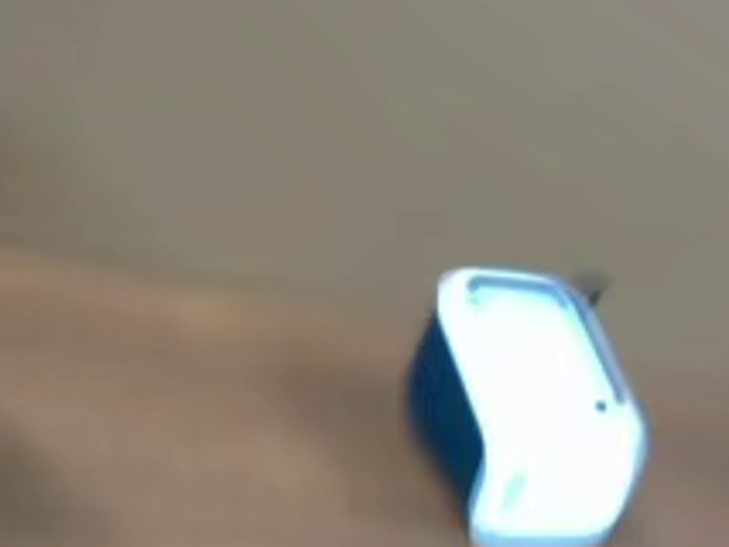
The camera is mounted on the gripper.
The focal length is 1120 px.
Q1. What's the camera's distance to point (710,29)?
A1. About 65.9 centimeters

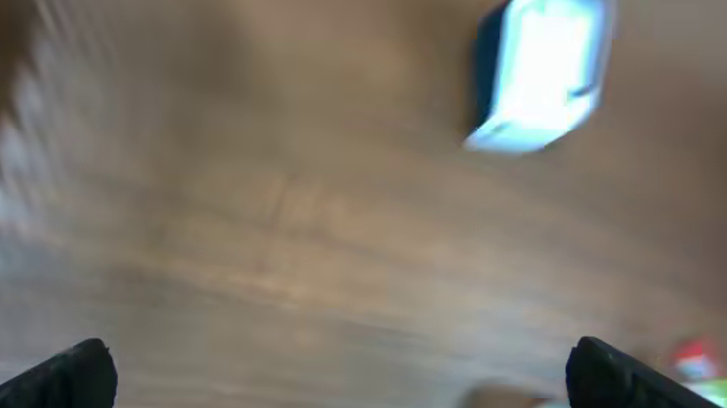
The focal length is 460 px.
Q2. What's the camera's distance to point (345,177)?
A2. About 35.8 centimeters

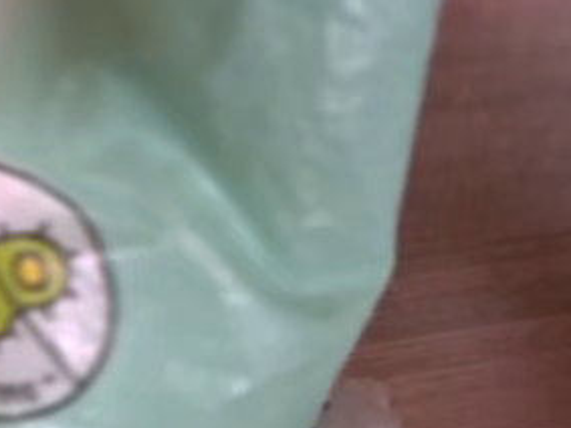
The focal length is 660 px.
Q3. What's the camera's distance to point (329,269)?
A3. About 7.4 centimeters

